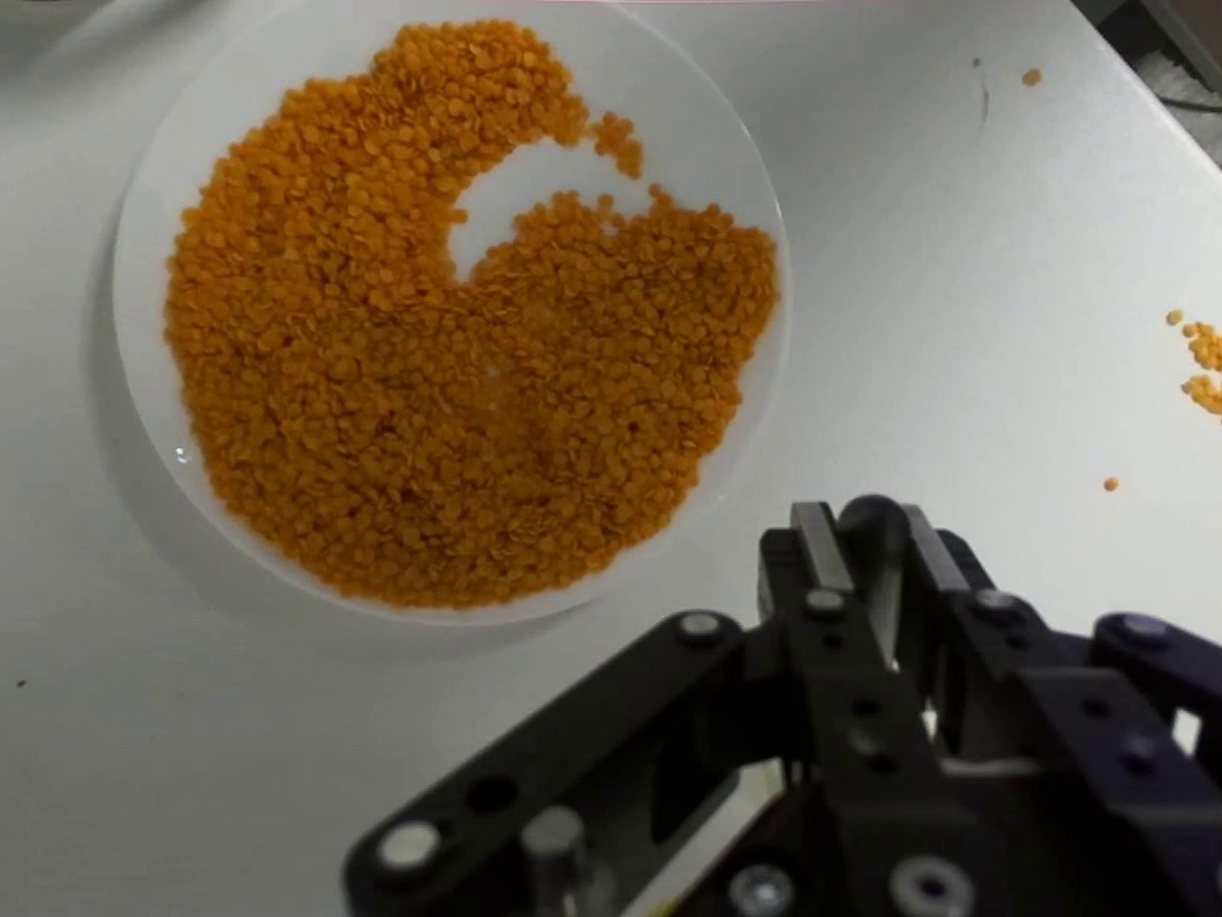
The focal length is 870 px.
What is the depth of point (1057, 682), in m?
0.099
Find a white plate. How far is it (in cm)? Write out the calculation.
Position in the image: (323, 36)
Endpoints: (115, 312), (788, 312)
Span in pixels = 788 - 115 = 673 px
Actual span ~ 19.0 cm
Distance = focal length * actual span / span in pixels = 870 * 19.0 / 673 = 24.6 cm
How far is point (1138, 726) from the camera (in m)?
0.091
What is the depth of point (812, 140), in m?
0.275
